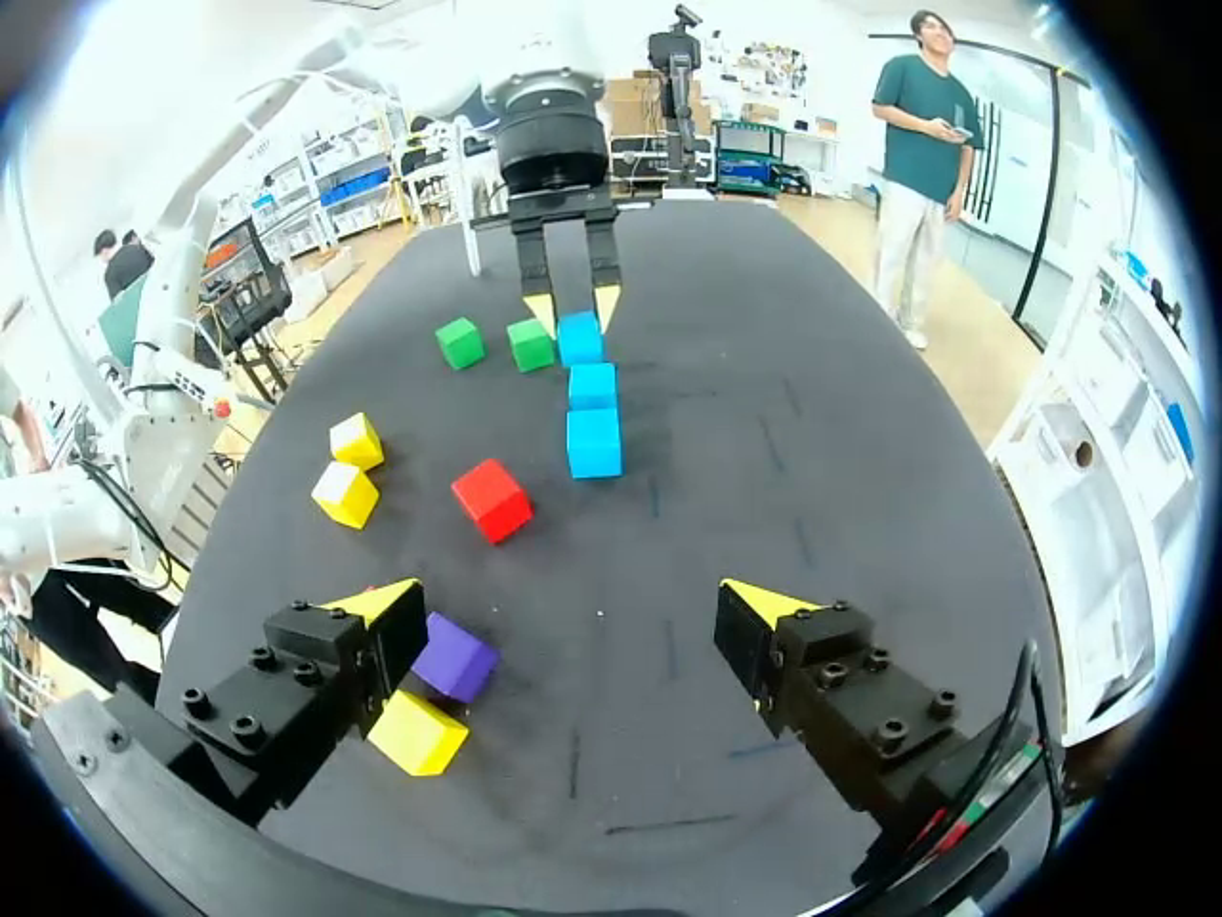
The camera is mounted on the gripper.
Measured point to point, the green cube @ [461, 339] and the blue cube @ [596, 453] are one hundred seventy-two millimetres apart.
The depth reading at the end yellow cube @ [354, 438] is two hundred fifty-one millimetres.
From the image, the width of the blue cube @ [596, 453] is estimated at twenty-nine millimetres.
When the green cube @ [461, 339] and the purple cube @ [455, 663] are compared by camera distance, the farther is the green cube.
